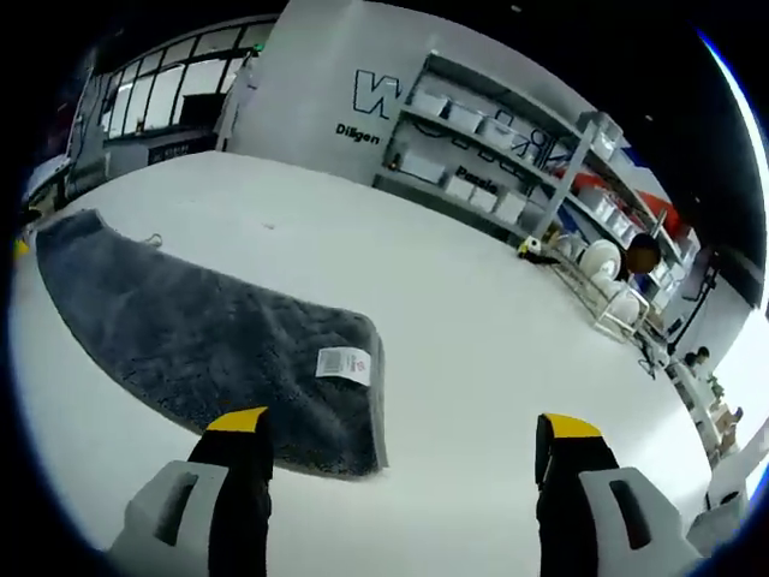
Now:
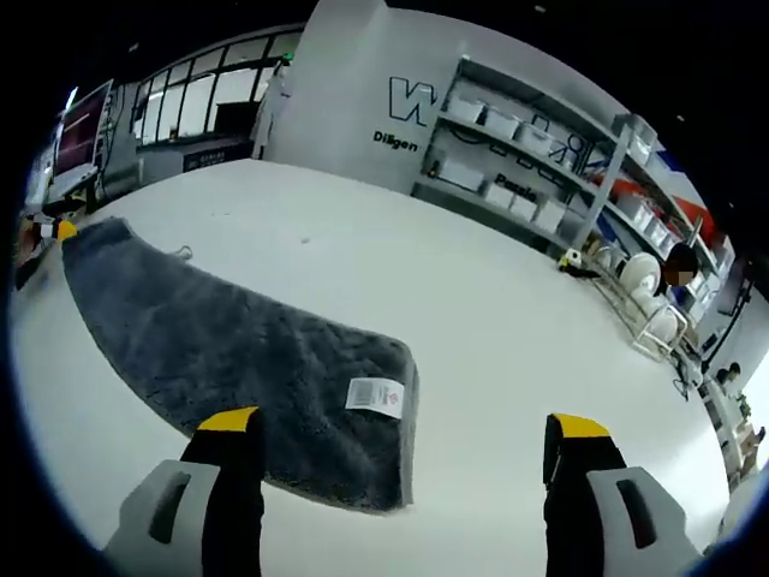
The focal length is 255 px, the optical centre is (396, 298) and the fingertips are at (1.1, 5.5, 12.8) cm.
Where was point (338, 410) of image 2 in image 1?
[308, 378]
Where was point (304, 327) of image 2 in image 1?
[272, 305]
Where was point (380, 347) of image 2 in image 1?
[344, 320]
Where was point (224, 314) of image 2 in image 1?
[195, 295]
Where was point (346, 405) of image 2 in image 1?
[316, 373]
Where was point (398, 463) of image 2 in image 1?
[370, 428]
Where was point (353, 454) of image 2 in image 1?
[326, 421]
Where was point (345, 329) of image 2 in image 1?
[310, 306]
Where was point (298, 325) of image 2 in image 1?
[266, 302]
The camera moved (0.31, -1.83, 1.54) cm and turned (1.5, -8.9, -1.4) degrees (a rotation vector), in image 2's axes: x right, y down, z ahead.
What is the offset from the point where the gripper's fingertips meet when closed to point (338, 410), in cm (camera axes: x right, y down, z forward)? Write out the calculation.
In image 1: (308, 378)
Lens distortion: too large to triangulate
Estimated depth ~ 18.2 cm
Right of the camera ~ -4.5 cm
Down from the camera ~ 8.7 cm
From the fingertips = (right, down, depth) - fingertips = (-4.5, 8.7, 18.2) - (1.1, 5.5, 12.8) = (-5.6, 3.2, 5.4) cm
Is that point where the fingertips would close? no
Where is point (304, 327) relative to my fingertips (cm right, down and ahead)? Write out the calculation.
In image 1: (272, 305)
Lens distortion: too large to triangulate
Estimated depth ~ 24.5 cm
Right of the camera ~ -9.3 cm
Down from the camera ~ 2.9 cm
From the fingertips = (right, down, depth) - fingertips = (-9.3, 2.9, 24.5) - (1.1, 5.5, 12.8) = (-10.4, -2.6, 11.7) cm
Is that point where the fingertips would close? no
